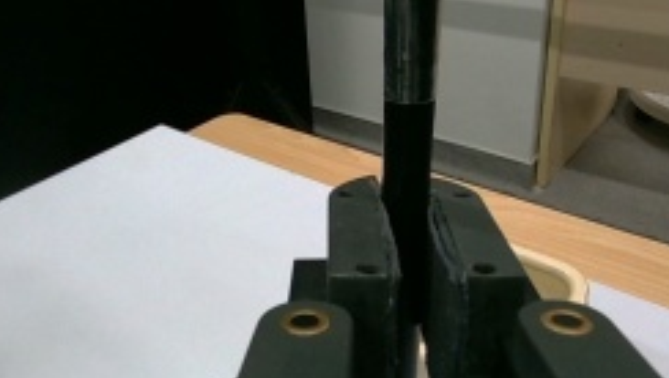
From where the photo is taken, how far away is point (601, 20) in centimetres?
131.8

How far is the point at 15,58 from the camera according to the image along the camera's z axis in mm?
1201

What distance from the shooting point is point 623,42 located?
1.312 metres

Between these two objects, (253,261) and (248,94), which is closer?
(253,261)

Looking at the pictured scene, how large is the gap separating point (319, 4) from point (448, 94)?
1.506 ft

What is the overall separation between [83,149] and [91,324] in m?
1.064

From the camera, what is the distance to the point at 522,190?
63.22 inches

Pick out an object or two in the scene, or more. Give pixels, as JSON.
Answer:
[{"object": "pen", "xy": [407, 39]}]

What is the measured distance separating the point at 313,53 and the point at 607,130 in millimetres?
947

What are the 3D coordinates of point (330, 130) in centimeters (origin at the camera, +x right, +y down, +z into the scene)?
(-1.2, -18.8, 191.3)

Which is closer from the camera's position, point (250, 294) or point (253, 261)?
point (250, 294)

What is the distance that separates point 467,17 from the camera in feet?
4.840

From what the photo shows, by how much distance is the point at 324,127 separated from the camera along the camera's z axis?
192.0cm

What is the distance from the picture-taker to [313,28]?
1765mm

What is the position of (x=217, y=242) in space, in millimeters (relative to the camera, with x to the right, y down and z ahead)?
(-92, 42, 474)

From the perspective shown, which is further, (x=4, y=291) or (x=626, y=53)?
(x=626, y=53)

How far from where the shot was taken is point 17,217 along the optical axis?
532mm

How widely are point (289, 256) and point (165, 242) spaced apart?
10.6 centimetres
